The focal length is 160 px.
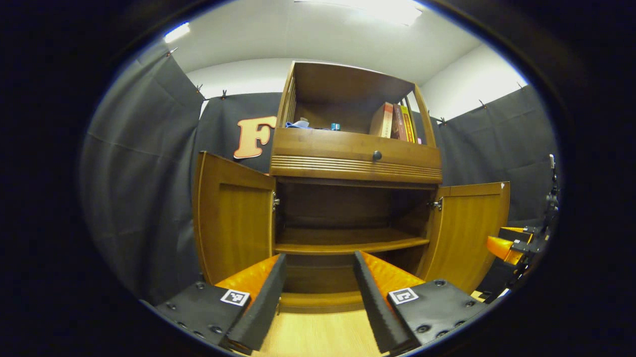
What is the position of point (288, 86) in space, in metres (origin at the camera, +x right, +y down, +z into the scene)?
(-0.120, -0.421, 0.544)

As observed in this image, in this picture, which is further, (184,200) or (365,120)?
(365,120)

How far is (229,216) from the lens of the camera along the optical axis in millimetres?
205

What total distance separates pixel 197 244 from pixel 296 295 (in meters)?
0.629

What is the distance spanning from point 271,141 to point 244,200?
781 millimetres

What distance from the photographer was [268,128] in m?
0.986

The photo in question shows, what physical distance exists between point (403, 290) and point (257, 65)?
9.297ft

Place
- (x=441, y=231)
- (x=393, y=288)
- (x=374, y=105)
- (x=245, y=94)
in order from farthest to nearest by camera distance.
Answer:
1. (x=245, y=94)
2. (x=374, y=105)
3. (x=441, y=231)
4. (x=393, y=288)

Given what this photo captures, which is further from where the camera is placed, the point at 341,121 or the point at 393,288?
the point at 341,121

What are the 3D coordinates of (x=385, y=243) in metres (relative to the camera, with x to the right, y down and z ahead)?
(0.238, 0.261, 0.492)

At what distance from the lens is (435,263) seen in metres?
0.368

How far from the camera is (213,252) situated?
0.151 meters

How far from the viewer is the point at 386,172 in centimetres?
43.2

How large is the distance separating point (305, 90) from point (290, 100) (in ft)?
0.868

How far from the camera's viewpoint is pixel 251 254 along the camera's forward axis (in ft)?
0.898

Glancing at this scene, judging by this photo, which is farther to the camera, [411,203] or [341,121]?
[341,121]

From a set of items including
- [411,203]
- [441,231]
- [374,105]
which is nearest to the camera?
[441,231]

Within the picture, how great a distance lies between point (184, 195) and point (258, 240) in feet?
2.351

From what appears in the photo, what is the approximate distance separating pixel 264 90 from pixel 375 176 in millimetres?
1569

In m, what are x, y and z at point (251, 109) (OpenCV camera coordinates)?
(-0.493, -0.593, 1.028)

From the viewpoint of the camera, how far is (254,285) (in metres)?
0.077

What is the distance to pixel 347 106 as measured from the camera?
927 mm

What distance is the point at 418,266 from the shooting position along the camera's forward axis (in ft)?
1.479
